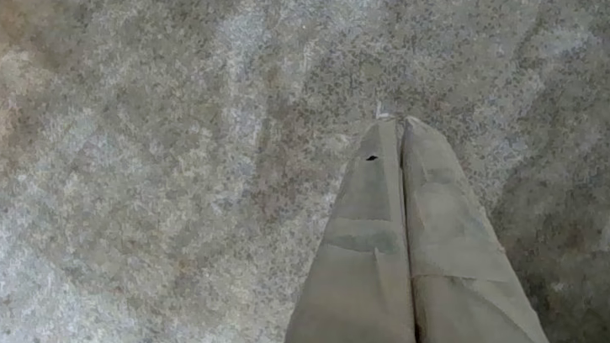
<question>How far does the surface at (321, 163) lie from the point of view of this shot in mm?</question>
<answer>514 mm</answer>
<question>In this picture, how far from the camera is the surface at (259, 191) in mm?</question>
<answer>525 mm</answer>
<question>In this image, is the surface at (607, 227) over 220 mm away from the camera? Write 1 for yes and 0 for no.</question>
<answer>1</answer>
